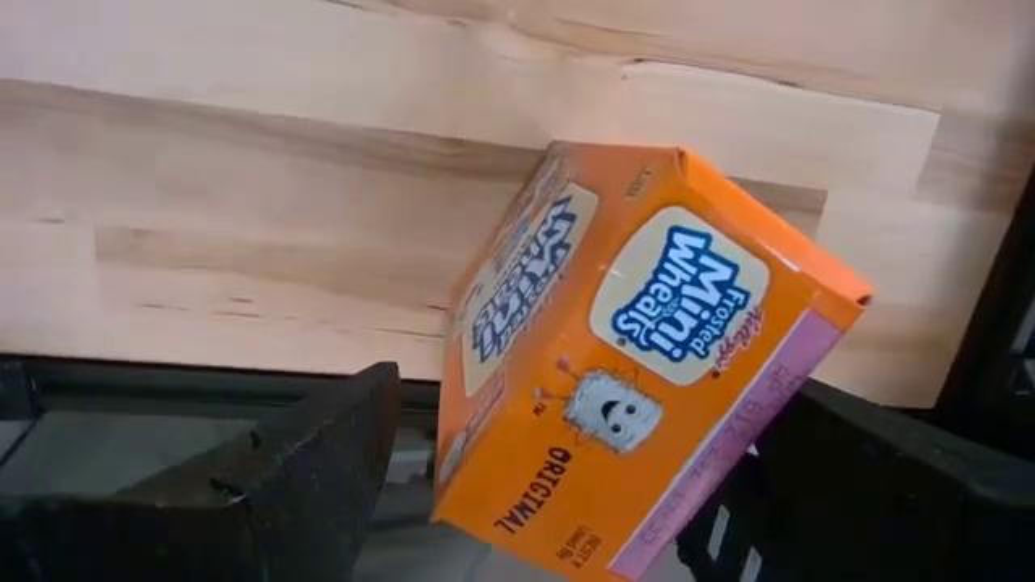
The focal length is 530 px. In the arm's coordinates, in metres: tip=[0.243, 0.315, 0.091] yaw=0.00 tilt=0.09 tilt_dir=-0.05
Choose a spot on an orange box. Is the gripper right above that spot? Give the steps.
Orange box: pixel (652, 309)
Where the gripper would land: (579, 380)
Gap right in the image ~ 0.007 m
Gap up in the image ~ 0.025 m
Image right, in the arm's axes = (cos(yaw), sin(yaw)) = (cos(0.00), sin(0.00)) = (1.000, 0.000)
Image up, in the arm's axes = (-sin(yaw), cos(yaw)) = (0.000, 1.000)
Move = gap right * image right + gap up * image up = 0.007 * (1.000, 0.000) + 0.025 * (0.000, 1.000) = (0.007, 0.025) m
Target = tip + move = (0.243, 0.315) + (0.007, 0.025) = (0.250, 0.340) m
Length of the move = sqrt(0.007**2 + 0.025**2) = 0.026 m
Lined up (within 0.02 m)? 0.026 >= 0.02, so no
